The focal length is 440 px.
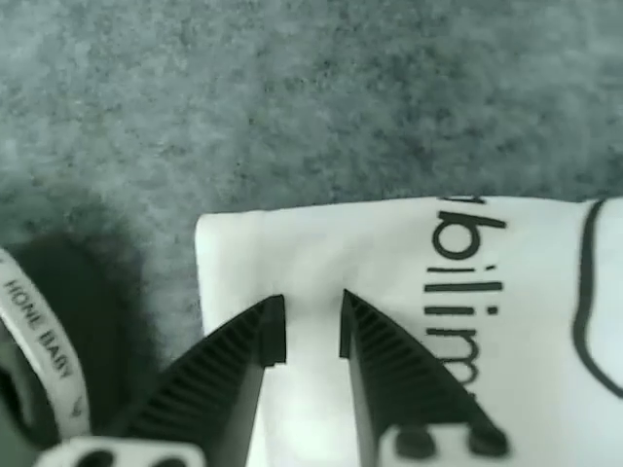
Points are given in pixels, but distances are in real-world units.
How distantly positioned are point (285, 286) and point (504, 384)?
77mm

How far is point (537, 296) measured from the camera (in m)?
0.138

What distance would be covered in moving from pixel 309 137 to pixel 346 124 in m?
0.012

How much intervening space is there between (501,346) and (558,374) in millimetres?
19

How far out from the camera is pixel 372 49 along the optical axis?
13.1 centimetres

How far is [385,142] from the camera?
0.138 m

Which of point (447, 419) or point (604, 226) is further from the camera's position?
point (604, 226)

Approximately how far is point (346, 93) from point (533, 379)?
0.353 feet

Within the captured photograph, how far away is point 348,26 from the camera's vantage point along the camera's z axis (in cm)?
13.0

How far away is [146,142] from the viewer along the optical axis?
14.3 cm

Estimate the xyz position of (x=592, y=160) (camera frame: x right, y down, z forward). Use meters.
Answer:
(0.089, -0.022, 0.136)

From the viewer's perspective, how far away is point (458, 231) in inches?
5.38

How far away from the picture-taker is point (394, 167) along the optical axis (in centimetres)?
14.0

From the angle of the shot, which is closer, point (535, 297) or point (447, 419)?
point (447, 419)

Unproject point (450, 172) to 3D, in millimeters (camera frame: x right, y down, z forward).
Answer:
(47, -18, 139)

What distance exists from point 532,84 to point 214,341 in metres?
0.116

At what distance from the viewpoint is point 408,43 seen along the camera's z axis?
0.426 ft

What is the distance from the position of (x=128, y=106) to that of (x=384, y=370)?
110 mm

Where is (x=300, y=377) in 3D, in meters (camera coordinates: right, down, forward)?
(0.000, 0.050, 0.151)

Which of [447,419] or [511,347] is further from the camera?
[511,347]

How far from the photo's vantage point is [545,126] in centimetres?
13.4
